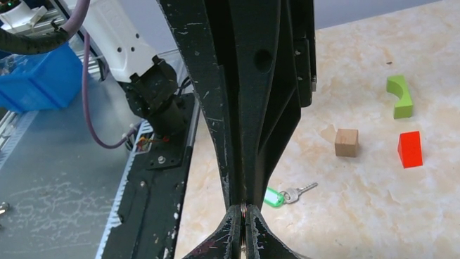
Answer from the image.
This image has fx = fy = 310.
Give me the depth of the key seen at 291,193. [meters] I'd estimate 0.445m.
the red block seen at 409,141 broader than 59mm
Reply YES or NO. NO.
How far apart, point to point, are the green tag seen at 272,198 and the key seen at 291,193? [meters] Looks like 0.029m.
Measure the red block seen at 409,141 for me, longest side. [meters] About 0.048m.
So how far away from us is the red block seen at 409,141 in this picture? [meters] 0.414m, roughly.
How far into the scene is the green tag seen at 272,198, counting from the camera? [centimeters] I'd say 44.7cm.
